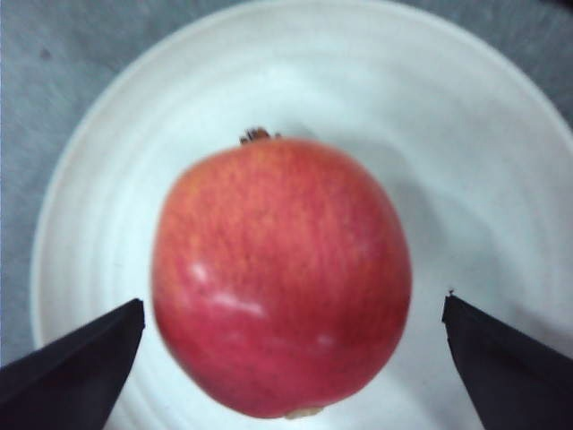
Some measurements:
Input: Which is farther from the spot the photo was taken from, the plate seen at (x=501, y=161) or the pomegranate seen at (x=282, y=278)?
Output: The plate.
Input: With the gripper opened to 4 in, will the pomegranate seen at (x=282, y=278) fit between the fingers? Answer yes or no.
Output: Yes.
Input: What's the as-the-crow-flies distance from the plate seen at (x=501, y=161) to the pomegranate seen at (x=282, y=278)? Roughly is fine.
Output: 4 in.
